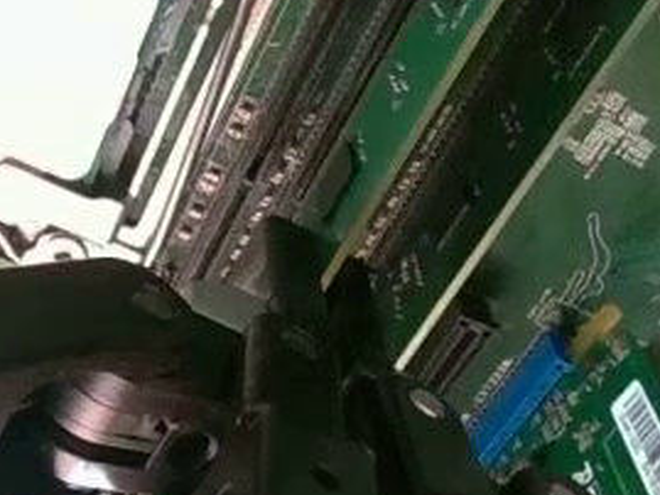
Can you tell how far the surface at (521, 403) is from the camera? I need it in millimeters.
Approx. 188 mm
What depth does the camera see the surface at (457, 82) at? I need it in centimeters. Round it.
Approx. 17 cm
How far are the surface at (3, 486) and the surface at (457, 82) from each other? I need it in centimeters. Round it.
Approx. 10 cm
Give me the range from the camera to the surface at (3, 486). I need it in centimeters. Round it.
Approx. 10 cm
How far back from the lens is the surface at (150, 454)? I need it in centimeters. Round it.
Approx. 11 cm
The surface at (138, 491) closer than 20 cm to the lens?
Yes
